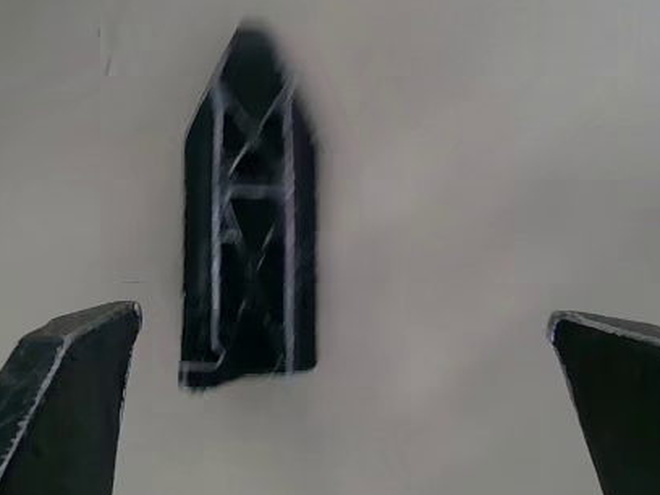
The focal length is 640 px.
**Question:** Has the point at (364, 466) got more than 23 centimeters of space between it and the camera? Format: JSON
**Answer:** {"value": false}

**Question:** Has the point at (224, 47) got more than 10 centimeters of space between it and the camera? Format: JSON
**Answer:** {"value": true}

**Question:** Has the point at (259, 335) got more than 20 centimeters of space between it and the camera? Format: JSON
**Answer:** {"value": false}

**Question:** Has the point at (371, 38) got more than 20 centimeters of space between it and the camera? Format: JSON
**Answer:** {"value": false}

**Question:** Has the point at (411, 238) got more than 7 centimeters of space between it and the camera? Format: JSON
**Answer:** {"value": true}

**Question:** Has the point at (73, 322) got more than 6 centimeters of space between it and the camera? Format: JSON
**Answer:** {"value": true}

